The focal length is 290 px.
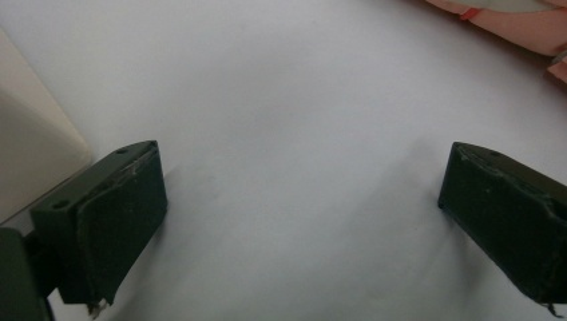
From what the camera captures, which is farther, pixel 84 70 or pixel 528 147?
pixel 84 70

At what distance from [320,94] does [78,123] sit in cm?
9.2

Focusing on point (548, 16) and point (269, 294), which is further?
point (548, 16)

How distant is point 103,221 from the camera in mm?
60

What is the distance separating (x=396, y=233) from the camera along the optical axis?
0.09m

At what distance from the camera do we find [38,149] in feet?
0.26

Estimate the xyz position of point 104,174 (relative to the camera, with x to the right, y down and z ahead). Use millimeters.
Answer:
(-40, 3, 65)

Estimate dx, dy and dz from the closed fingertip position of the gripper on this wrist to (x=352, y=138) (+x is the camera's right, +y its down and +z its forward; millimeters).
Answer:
(21, -4, 0)

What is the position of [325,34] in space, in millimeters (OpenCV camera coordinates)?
(19, -56, 128)

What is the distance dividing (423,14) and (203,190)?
0.421ft

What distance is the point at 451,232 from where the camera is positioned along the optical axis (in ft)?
0.28

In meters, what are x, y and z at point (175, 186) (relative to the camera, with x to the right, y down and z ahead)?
(-0.036, 0.009, 0.098)

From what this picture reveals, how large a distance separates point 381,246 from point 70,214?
0.272 ft

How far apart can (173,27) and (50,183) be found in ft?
0.26

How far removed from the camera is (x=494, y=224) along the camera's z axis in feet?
0.22

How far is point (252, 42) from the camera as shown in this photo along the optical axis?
12.5cm

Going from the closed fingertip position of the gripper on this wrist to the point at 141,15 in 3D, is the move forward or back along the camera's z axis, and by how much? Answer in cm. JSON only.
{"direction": "forward", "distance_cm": 2.2}

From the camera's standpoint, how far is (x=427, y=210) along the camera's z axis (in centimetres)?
9.8

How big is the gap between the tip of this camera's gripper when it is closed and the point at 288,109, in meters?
0.02

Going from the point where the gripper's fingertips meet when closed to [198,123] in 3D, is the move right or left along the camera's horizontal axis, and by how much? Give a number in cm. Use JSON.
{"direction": "left", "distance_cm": 3.6}

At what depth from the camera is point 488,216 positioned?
0.07 meters

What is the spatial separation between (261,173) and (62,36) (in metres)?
0.11

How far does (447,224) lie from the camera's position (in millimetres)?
87

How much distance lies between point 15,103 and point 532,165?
14.7cm

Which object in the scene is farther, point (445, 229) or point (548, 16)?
point (548, 16)
